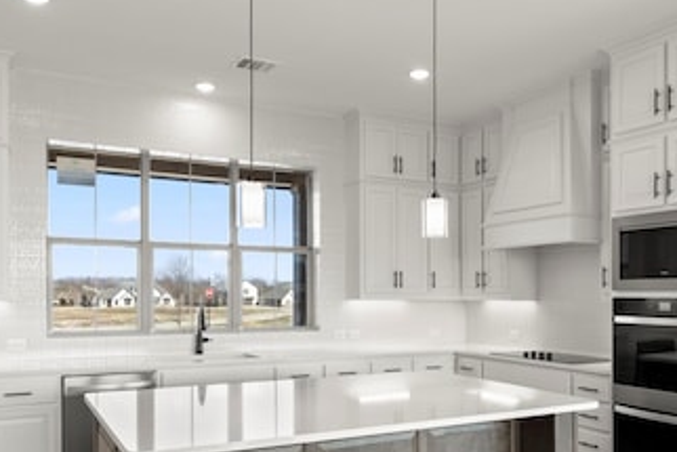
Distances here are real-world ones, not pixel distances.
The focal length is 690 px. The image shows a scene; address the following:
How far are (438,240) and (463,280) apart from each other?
0.45m

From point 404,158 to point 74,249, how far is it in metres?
2.79

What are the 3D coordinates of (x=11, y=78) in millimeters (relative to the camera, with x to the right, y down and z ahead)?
(-2259, -1000, 4910)

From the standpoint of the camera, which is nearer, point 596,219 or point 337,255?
point 596,219

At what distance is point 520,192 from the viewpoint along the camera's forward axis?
5260mm

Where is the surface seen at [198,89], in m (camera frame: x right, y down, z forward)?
(-1.04, -1.00, 5.28)

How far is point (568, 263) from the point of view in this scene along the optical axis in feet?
18.3

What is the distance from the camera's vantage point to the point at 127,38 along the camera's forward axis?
4.33m

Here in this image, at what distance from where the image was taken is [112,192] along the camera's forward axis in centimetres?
531

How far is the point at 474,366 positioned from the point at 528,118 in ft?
6.57

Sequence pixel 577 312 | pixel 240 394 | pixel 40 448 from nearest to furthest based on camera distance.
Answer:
pixel 240 394, pixel 40 448, pixel 577 312

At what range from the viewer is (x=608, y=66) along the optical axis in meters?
4.72

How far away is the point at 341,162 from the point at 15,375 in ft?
10.3

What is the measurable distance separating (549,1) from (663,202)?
130 centimetres

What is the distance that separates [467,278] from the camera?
609 cm

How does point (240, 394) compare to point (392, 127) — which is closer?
point (240, 394)

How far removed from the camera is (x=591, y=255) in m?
5.34

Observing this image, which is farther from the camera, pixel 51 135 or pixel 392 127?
pixel 392 127

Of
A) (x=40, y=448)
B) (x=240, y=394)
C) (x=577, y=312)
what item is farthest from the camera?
(x=577, y=312)

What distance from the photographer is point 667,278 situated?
3886 mm

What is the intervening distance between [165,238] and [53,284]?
2.94ft

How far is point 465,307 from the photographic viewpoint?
6.63 meters

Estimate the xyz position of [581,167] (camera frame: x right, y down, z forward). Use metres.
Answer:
(1.70, -0.40, 4.87)
